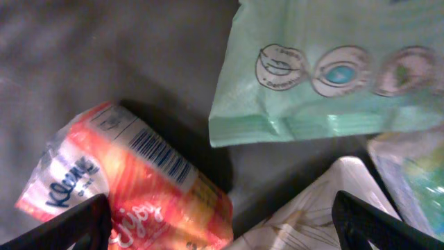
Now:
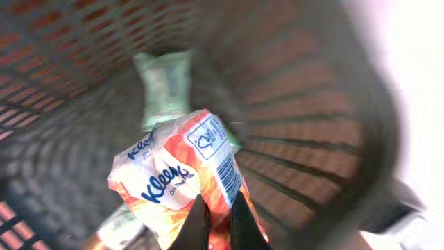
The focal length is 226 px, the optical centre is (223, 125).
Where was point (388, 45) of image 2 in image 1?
out of view
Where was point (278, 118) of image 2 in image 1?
out of view
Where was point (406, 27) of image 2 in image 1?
out of view
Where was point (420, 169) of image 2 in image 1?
out of view
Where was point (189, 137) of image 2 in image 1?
moved
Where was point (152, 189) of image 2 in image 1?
moved
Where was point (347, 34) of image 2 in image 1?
out of view
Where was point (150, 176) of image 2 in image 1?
moved
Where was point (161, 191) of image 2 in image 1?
moved
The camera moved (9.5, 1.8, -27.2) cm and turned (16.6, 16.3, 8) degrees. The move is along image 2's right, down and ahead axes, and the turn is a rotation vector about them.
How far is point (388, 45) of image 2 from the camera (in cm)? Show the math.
Match in image 1: out of view, so can't triangulate
Estimated depth: about 38.7 cm
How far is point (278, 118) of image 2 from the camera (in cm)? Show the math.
Match in image 1: out of view, so can't triangulate
Estimated depth: about 33.0 cm
